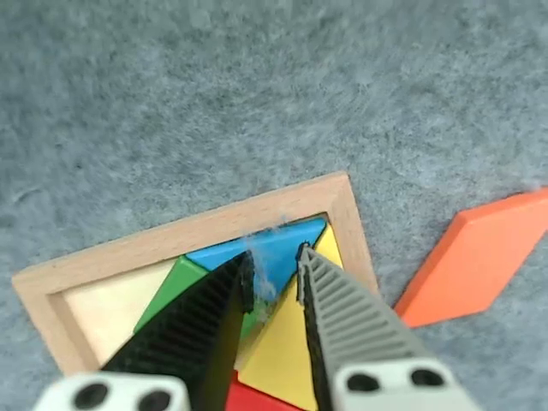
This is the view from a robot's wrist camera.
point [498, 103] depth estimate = 125 millimeters
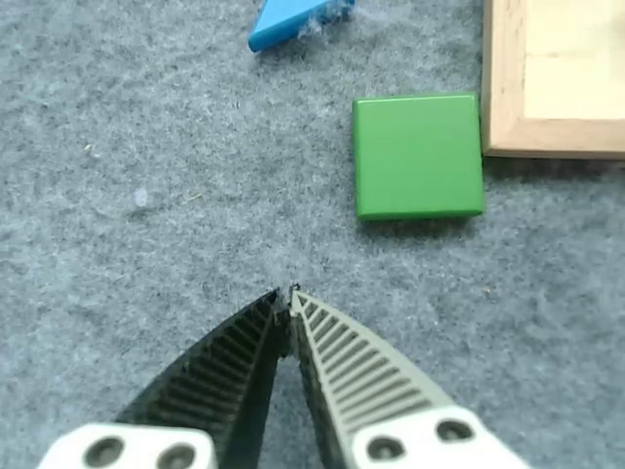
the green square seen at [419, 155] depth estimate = 124 millimeters
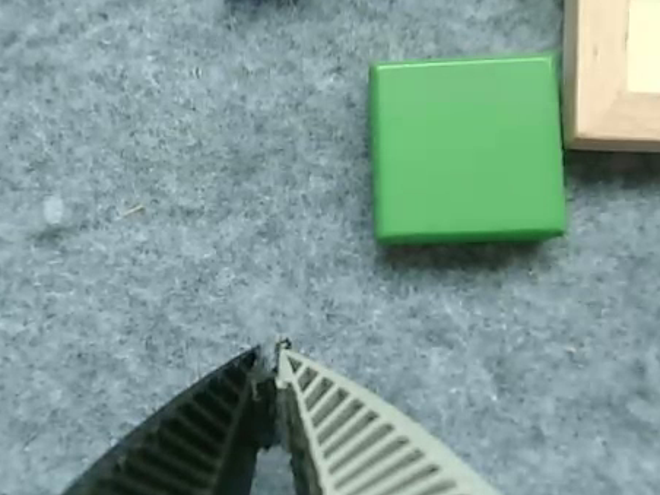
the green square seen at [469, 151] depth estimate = 126 millimeters
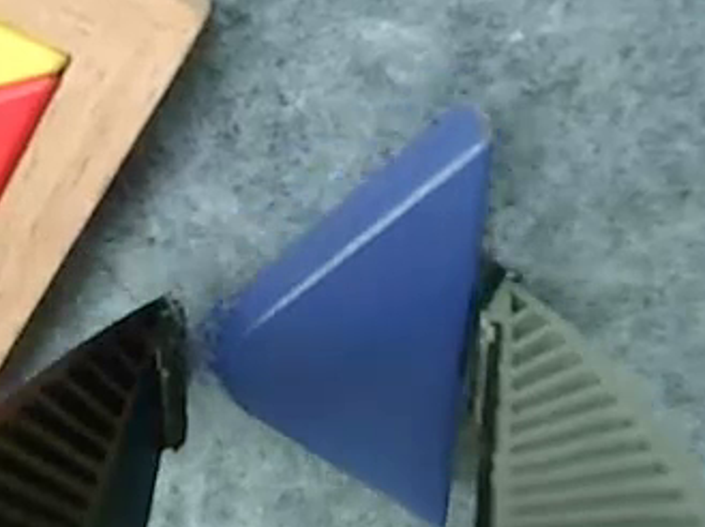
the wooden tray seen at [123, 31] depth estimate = 90 millimeters
